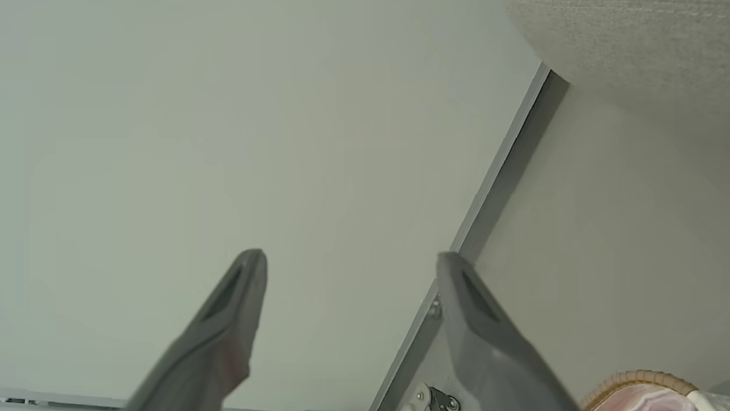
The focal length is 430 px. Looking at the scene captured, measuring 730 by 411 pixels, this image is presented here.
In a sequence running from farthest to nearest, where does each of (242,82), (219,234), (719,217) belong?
(219,234)
(242,82)
(719,217)

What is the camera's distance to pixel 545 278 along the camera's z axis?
26.21 inches

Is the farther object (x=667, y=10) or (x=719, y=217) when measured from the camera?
(x=719, y=217)

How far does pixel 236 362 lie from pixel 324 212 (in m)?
0.615

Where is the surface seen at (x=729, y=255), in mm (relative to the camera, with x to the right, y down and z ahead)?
(366, 51, 446)

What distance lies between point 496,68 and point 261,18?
34.0 cm

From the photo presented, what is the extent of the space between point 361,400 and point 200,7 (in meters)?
0.801

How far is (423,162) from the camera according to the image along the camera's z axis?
2.281 ft

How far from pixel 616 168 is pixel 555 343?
25.5cm

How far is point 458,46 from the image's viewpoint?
0.626 metres

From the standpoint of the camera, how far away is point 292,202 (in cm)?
67.6

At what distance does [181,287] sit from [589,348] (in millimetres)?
612

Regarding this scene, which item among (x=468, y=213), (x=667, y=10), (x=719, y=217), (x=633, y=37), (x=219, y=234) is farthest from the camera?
(x=468, y=213)

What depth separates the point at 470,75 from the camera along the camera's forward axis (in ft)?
2.126

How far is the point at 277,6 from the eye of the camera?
553 mm

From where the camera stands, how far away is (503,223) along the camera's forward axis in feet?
2.580

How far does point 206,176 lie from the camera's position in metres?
0.625

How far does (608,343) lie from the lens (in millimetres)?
544

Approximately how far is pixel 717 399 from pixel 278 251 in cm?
56.5

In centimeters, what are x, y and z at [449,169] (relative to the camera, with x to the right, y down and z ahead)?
(13.5, -5.6, 71.1)

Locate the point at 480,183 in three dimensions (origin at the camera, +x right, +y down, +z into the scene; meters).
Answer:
(0.192, -0.034, 0.735)

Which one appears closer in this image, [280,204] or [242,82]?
[242,82]

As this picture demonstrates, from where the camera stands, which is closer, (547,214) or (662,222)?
(662,222)
